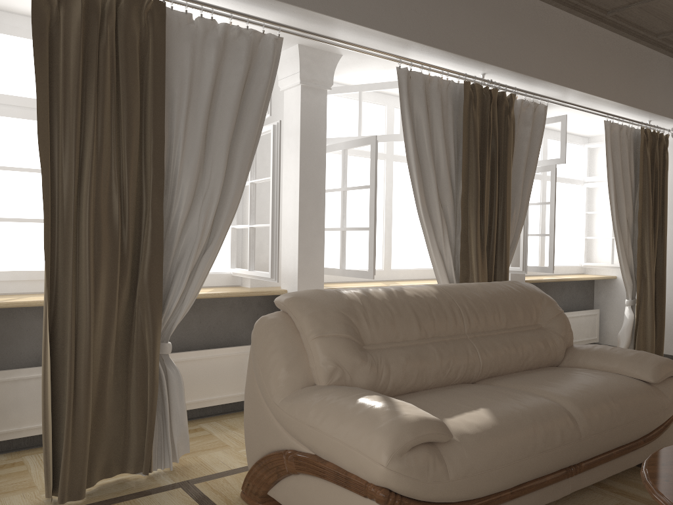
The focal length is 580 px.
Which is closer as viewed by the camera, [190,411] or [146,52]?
[146,52]

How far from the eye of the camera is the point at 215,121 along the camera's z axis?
9.60ft

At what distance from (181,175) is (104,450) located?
130 cm

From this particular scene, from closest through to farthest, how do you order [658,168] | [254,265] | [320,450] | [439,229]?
[320,450] < [254,265] < [439,229] < [658,168]

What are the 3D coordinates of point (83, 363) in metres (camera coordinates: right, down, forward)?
(-1.06, 0.47, 2.45)

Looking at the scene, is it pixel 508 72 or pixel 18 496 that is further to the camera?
pixel 508 72

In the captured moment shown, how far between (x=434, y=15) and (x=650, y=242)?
3148 mm

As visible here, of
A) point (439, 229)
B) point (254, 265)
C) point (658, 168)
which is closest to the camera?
point (254, 265)

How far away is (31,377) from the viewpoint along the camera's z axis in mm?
2981

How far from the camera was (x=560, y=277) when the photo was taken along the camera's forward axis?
18.8ft

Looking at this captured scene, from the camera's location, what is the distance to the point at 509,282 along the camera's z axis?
3426 millimetres

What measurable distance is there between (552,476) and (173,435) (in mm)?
1727

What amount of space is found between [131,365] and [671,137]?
214 inches

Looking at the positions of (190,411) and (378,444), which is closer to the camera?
(378,444)

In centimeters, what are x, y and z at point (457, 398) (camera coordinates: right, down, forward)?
(50, 60, 241)

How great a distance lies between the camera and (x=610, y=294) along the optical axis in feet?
20.3

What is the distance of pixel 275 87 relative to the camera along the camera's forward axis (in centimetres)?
392

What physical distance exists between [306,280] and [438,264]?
0.89 metres

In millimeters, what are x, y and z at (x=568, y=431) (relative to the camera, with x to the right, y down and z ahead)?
(931, 718, 2336)

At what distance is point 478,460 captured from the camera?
2009mm

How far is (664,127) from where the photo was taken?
5755 millimetres

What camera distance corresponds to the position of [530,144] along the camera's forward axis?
14.6 ft

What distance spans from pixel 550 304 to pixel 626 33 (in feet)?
9.08
